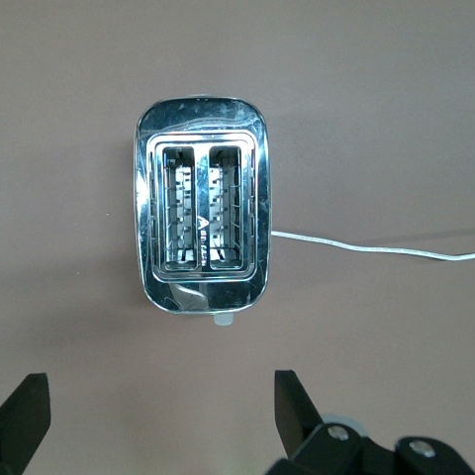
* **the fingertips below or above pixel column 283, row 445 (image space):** above
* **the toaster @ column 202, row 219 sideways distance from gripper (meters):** right 0.030
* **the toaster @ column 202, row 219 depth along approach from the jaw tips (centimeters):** 27.9
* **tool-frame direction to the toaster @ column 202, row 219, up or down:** up
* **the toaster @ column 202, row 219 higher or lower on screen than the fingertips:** higher
